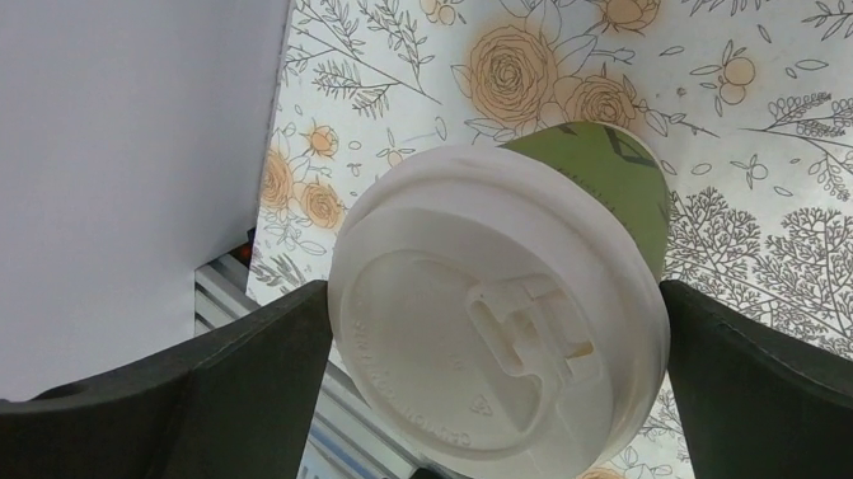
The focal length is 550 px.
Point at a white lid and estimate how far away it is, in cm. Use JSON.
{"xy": [498, 309], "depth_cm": 12.1}
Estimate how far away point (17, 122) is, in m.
0.234
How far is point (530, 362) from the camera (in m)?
0.123
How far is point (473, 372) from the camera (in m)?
0.131
